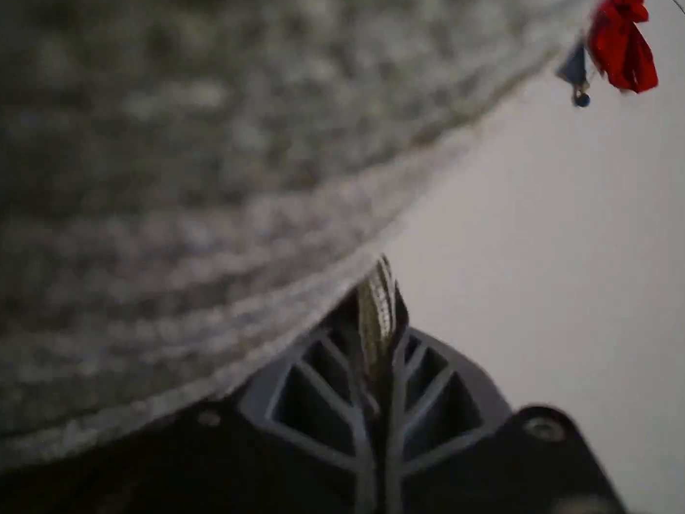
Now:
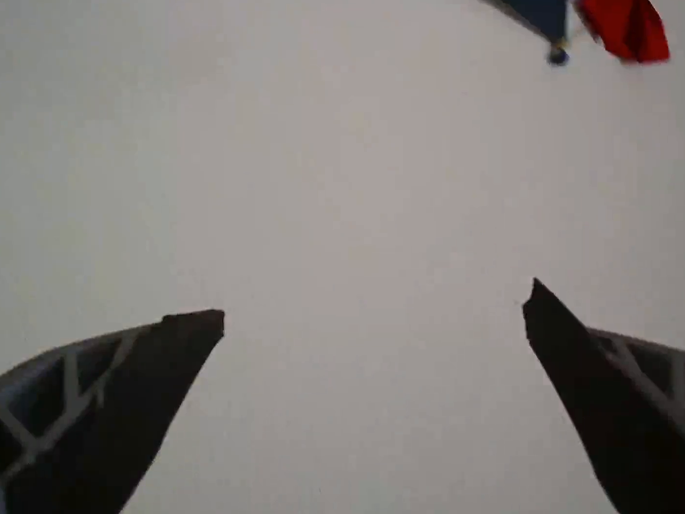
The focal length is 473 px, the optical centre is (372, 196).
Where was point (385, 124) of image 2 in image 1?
[472, 186]
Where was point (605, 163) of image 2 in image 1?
[616, 185]
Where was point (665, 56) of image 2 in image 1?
[654, 84]
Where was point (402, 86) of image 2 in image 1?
[480, 150]
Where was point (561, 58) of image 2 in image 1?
[584, 100]
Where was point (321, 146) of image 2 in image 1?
[432, 216]
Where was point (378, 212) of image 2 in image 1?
[476, 264]
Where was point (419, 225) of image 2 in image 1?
[503, 269]
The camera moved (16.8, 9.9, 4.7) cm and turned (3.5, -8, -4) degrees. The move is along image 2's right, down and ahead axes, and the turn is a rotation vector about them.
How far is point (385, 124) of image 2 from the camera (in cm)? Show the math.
Match in image 1: (472, 186)
Lens distortion: small
With the camera's turn undone = (472, 186) rotated by (-3.5, 8, 4) degrees = (543, 225)
Shift in x = 543 - 385 = 158 px
Pixels from centre = 543 - 372 = 171 px
Depth = (focal length * move right - pixels from centre * move ahead) / shift = (473 * 16.8 - 171 * 4.7) / 158 = (7946.4 - 803.7) / 158 = 7142.7 / 158 = 45.2 cm
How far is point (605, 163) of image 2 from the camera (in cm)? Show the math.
Match in image 1: (616, 185)
Lens distortion: too large to triangulate
Estimated depth: about 60.9 cm
